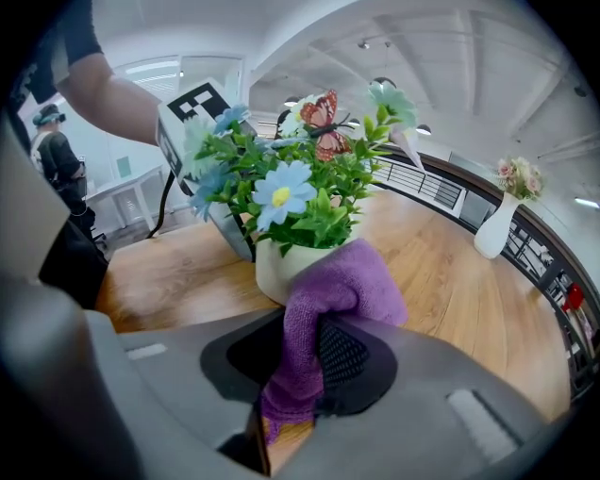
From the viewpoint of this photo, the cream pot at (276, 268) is 12.4 cm away.
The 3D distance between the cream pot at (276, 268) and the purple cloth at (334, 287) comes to 5.4 cm.
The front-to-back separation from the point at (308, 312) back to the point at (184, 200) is 184.0 cm.
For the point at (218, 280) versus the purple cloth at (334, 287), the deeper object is the point at (218, 280).
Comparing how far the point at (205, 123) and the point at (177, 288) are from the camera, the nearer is the point at (205, 123).
